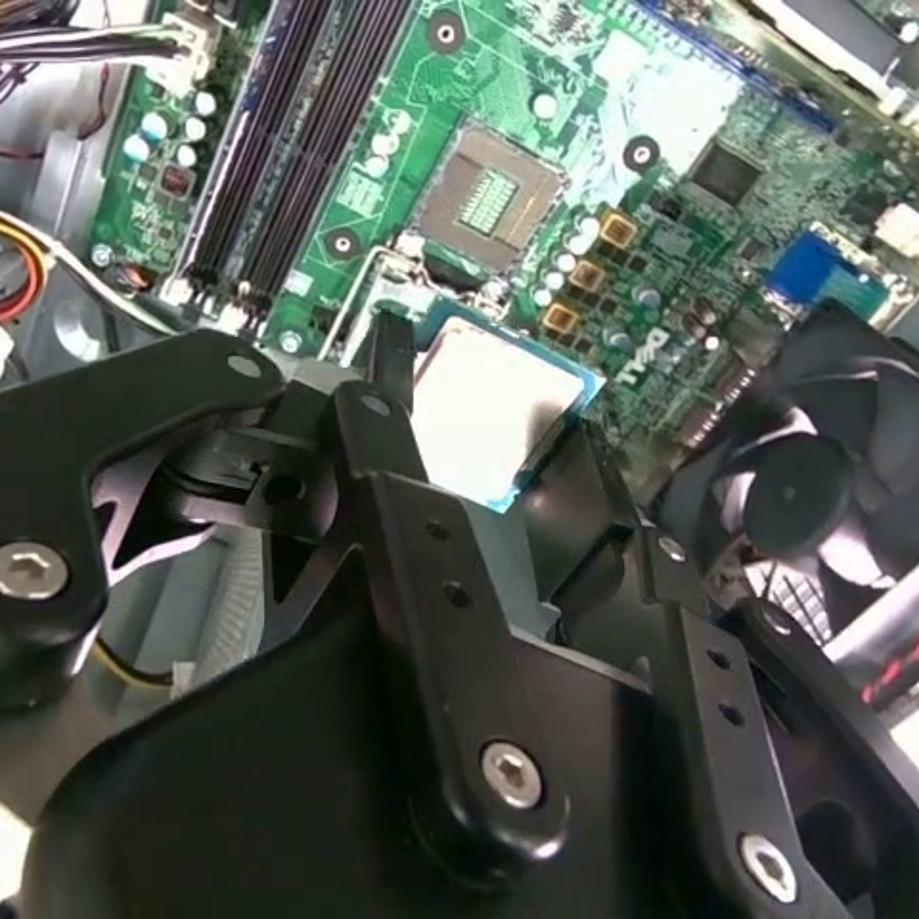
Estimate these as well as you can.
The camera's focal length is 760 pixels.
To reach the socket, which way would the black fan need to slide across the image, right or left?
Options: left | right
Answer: left
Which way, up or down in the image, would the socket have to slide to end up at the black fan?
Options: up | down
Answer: down
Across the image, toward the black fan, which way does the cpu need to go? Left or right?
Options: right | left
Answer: right
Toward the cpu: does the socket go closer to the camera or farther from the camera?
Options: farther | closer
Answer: closer
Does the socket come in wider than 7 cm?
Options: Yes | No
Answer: No
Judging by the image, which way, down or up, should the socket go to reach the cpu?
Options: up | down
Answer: down
